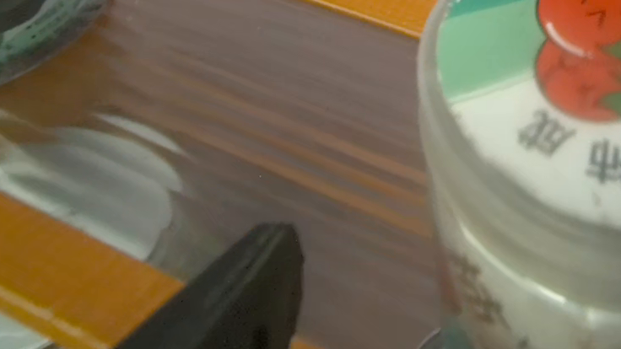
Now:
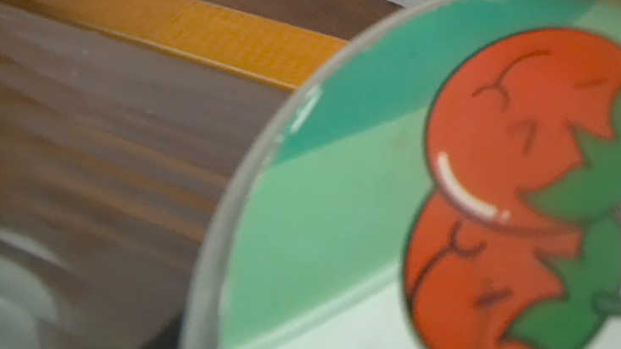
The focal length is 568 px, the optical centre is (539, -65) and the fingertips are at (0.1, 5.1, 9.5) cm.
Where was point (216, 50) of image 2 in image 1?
out of view
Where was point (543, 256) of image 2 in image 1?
[613, 74]
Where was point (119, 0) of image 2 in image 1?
out of view
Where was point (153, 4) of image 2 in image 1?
out of view
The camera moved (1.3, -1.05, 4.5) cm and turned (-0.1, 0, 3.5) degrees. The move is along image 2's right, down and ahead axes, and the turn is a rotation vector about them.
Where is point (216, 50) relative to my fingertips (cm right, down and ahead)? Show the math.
Match in image 1: out of view, so can't triangulate
Estimated depth ≈ 19.2 cm
Right of the camera ≈ -11.0 cm
Down from the camera ≈ 3.6 cm
From the fingertips = (right, down, depth) - fingertips = (-11.0, 3.6, 19.2) - (0.1, 5.1, 9.5) = (-11.1, -1.5, 9.7) cm
Is that point where the fingertips would close? no
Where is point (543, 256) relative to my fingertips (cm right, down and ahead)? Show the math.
Match in image 1: (613, 74)
Lens distortion: small
Without the rotation = (613, 74) rotated by (0.1, 0, -3.5) degrees = (621, 68)
Disparity in y = 68 - 256 = -188 px
Pixels from centre = 68 - (-65) = 133 px
Depth = (focal length · move down - pixels from centre · move ahead) / disparity = (568 · (-1.05) - 133 · 4.5) / (-188) = (-596.4 - 598.5) / (-188) = -1194.9 / (-188) = 6.4 cm
Right of the camera ≈ 0.0 cm
Down from the camera ≈ 3.3 cm
From the fingertips = (right, down, depth) - fingertips = (0.0, 3.3, 6.4) - (0.1, 5.1, 9.5) = (-0.1, -1.8, -3.1) cm
Is that point where the fingertips would close? no
